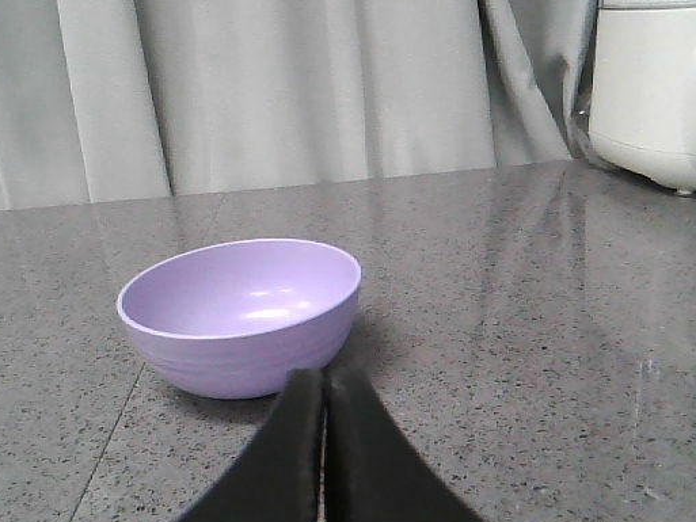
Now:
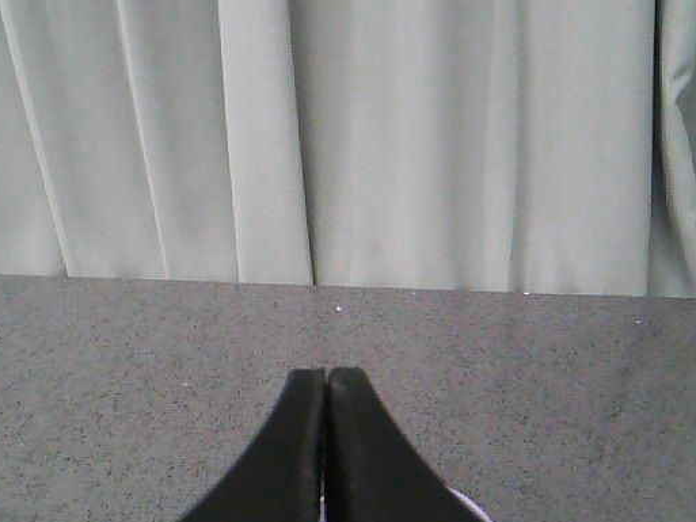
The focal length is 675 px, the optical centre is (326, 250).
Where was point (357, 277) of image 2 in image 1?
[217, 183]
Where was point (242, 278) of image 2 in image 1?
[93, 198]
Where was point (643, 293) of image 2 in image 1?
[493, 166]
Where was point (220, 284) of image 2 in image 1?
[70, 207]
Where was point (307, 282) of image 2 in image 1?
[165, 194]
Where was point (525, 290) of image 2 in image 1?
[384, 175]
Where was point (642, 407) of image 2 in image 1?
[498, 225]
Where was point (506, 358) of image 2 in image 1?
[368, 215]
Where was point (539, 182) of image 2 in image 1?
[383, 64]
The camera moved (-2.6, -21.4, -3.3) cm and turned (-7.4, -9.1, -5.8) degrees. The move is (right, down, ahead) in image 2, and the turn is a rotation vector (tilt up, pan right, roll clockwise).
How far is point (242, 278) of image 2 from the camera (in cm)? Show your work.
Match in image 1: (93, 198)
Lens distortion: small
With the camera's turn undone = (93, 198) rotated by (7.4, 9.1, 5.8) degrees = (215, 95)
Disparity in y = 95 - 278 = -183 px
Pixels from centre = 95 - 250 = -155 px
Depth = (focal length * move down - pixels from centre * move ahead) / disparity = (675 * (-21.4) - (-155) * (-3.3)) / (-183) = (-14445 - 511.5) / (-183) = -14956.5 / (-183) = 81.7 cm
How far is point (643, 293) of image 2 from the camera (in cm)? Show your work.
Match in image 1: (493, 166)
Lens distortion: small
With the camera's turn undone = (493, 166) rotated by (7.4, 9.1, 5.8) degrees = (631, 93)
Disparity in y = 93 - 293 = -200 px
Pixels from centre = 93 - 250 = -157 px
Depth = (focal length * move down - pixels from centre * move ahead) / disparity = (675 * (-21.4) - (-157) * (-3.3)) / (-200) = (-14445 - 518.1) / (-200) = -14963.1 / (-200) = 74.8 cm
